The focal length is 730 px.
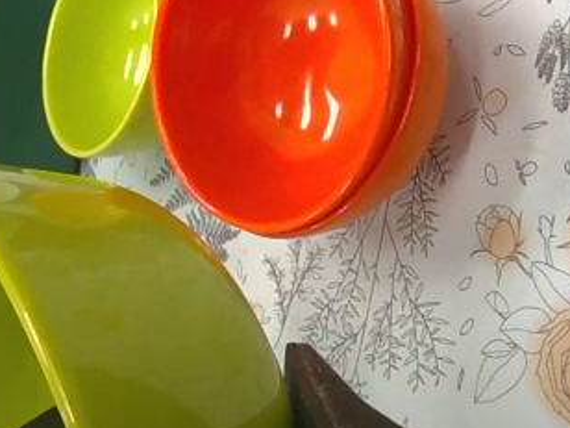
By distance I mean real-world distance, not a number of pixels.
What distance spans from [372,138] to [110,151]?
16.8cm

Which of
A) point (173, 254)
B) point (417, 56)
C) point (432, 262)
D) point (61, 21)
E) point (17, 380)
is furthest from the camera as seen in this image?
point (61, 21)

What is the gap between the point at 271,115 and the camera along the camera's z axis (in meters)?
0.292

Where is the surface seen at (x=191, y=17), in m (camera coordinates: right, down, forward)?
(-0.036, -0.075, 0.282)

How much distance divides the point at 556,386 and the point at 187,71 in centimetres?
17.6

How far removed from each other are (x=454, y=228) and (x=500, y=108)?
0.045 m

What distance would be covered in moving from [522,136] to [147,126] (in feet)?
0.562

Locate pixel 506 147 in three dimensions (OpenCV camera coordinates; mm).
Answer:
(77, -23, 262)

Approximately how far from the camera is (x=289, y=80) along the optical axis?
0.932 feet

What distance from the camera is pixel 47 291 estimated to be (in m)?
0.086

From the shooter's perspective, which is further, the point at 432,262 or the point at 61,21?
the point at 61,21

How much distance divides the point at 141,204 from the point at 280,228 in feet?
0.448

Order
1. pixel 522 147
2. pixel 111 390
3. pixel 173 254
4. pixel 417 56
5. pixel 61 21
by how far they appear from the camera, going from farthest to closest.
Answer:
pixel 61 21 → pixel 522 147 → pixel 417 56 → pixel 173 254 → pixel 111 390

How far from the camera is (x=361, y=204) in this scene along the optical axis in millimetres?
239

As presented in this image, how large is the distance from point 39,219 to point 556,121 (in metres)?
0.199

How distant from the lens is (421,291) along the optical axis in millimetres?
279

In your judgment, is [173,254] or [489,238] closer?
[173,254]

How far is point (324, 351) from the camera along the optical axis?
0.310 meters

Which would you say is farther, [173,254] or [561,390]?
[561,390]

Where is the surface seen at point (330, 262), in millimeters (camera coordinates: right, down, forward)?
(19, 21, 313)

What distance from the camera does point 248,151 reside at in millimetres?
289

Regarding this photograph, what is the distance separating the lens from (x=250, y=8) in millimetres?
287

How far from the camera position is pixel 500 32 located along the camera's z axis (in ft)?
0.880
